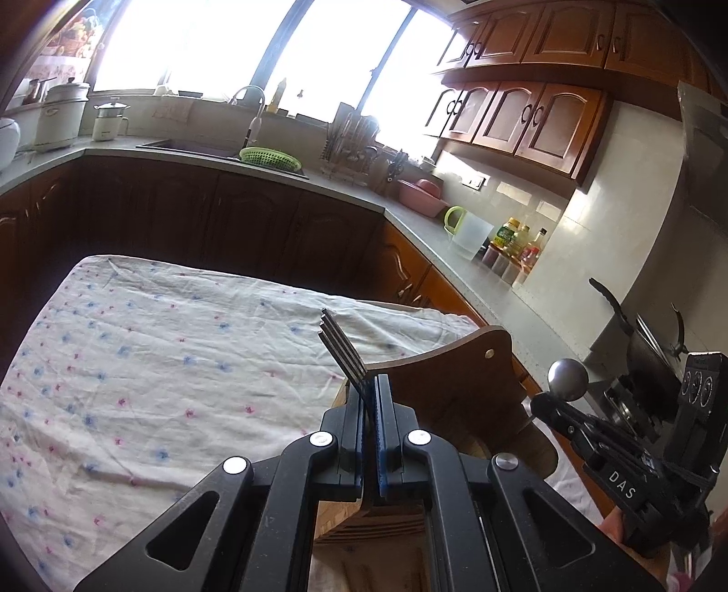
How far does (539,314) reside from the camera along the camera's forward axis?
861 mm

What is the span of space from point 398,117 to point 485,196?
92.5 cm

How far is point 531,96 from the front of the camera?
0.880 meters

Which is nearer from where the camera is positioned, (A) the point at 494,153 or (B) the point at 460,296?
(B) the point at 460,296

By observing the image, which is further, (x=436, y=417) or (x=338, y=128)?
(x=338, y=128)

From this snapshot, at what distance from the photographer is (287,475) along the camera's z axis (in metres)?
0.062

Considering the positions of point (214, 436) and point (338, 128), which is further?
point (338, 128)

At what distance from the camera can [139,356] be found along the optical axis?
0.234 m

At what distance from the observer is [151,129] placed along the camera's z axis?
1.053 metres

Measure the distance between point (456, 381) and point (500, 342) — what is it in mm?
36

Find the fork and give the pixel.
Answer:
(341,349)

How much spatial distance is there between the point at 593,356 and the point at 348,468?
95.3cm

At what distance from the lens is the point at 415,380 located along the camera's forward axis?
15.7 centimetres

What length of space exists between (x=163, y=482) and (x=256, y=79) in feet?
6.627

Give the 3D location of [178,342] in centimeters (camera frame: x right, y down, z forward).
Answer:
(-21.5, 4.1, 27.6)

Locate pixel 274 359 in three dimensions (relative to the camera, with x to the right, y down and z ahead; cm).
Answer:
(-10.8, 6.2, 32.5)

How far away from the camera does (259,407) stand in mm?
263

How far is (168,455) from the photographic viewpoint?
174mm
